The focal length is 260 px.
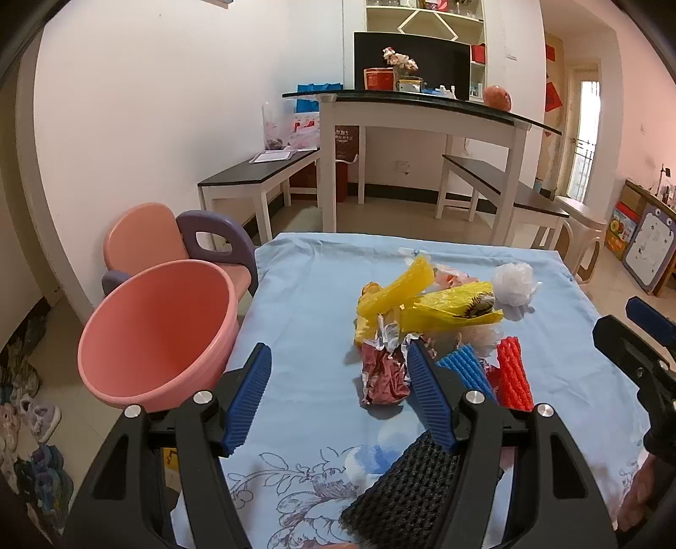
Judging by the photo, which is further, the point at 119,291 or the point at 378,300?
the point at 119,291

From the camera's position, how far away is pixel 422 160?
1736 millimetres

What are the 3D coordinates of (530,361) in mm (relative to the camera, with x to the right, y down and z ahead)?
(213, 92, 220)

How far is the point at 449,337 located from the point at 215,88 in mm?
1272

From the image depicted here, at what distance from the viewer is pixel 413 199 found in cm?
191.1

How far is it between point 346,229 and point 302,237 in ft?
3.89

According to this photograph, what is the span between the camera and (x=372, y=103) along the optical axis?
1.994 ft

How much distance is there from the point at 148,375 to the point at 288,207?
1.66 m

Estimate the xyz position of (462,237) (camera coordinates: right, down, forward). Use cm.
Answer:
(76.1, -25.2, 147.0)

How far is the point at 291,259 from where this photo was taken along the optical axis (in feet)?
1.18

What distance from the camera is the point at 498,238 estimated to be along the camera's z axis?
0.78 meters

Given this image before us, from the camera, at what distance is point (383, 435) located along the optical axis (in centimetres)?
17.8

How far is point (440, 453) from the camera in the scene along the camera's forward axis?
5.66 inches

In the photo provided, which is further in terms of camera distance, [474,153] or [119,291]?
[474,153]

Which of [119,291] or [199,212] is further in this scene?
[199,212]

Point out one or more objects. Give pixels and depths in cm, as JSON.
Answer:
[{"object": "round pink plastic basin", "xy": [161, 330], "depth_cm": 32.5}]

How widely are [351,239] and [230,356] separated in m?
0.24

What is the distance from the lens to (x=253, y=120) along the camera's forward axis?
1.22m
